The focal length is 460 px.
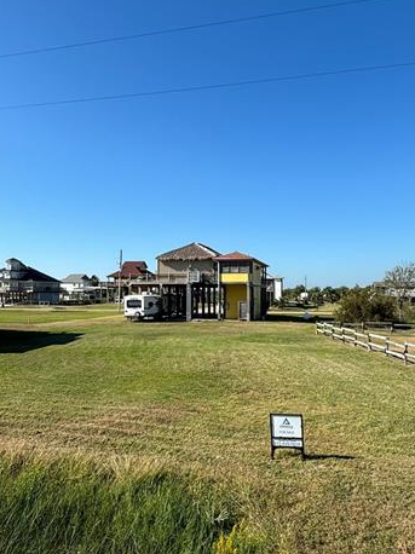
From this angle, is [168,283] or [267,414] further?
[168,283]

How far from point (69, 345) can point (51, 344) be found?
3.78ft

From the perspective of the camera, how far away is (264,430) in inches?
370

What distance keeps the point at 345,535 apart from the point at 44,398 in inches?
336

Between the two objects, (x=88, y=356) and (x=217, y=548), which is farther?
(x=88, y=356)

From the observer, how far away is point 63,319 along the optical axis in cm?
4179

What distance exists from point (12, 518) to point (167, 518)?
2.31 metres

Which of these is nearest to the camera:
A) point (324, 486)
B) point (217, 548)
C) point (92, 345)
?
point (217, 548)

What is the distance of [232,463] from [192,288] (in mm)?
37459

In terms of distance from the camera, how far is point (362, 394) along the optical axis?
12.3 meters

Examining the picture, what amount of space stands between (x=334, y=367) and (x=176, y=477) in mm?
11086

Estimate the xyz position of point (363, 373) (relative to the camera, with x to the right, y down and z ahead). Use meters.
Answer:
(5.39, 3.36, 15.54)

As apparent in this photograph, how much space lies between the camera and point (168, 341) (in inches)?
969

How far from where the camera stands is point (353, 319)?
34.5 m

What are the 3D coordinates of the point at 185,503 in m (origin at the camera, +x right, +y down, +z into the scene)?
(-0.30, 3.20, 6.39)

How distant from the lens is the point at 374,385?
44.4 feet

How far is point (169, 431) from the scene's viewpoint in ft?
29.9

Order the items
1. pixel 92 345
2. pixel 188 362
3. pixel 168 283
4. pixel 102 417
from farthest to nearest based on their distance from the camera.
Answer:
pixel 168 283 > pixel 92 345 > pixel 188 362 > pixel 102 417

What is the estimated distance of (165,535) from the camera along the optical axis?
6000 millimetres

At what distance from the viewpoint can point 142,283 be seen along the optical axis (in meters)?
42.6

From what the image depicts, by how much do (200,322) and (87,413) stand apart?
28.1 metres

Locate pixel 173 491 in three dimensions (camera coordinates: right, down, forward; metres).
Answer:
(-0.49, 3.14, 6.63)

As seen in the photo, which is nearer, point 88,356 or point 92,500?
point 92,500
